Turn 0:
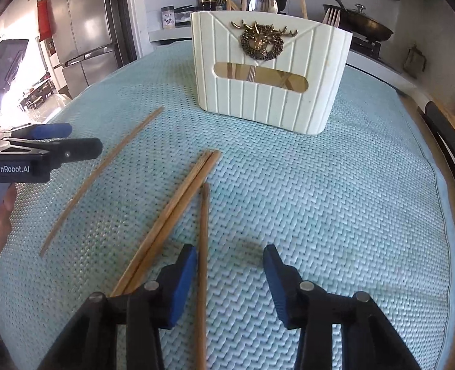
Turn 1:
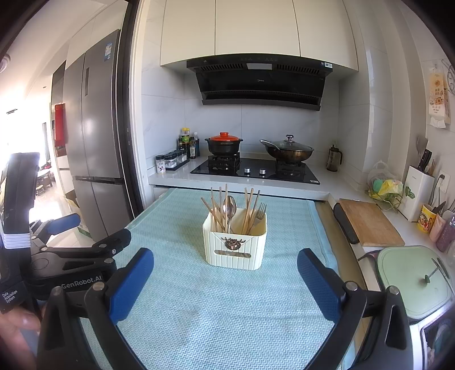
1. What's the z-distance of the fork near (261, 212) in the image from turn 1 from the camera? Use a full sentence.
Measured from the camera, the fork near (261, 212) in the image from turn 1 is 49.6cm away.
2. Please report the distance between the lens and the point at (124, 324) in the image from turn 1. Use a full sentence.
The estimated depth of the point at (124, 324) in the image from turn 1 from the camera is 27.3cm.
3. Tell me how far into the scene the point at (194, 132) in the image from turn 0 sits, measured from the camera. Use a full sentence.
The point at (194, 132) in the image from turn 0 has a depth from the camera of 19.8cm.
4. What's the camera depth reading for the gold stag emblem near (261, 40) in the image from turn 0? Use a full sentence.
In camera coordinates, the gold stag emblem near (261, 40) in the image from turn 0 has a depth of 13.4cm.
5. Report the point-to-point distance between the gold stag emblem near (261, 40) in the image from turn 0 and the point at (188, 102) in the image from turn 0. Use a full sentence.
The vector from the gold stag emblem near (261, 40) in the image from turn 0 to the point at (188, 102) in the image from turn 0 has a length of 14.2cm.
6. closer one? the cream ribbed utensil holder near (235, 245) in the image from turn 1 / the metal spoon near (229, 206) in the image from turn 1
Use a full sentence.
In the depth comparison of the cream ribbed utensil holder near (235, 245) in the image from turn 1 and the metal spoon near (229, 206) in the image from turn 1, the closer one is the cream ribbed utensil holder.
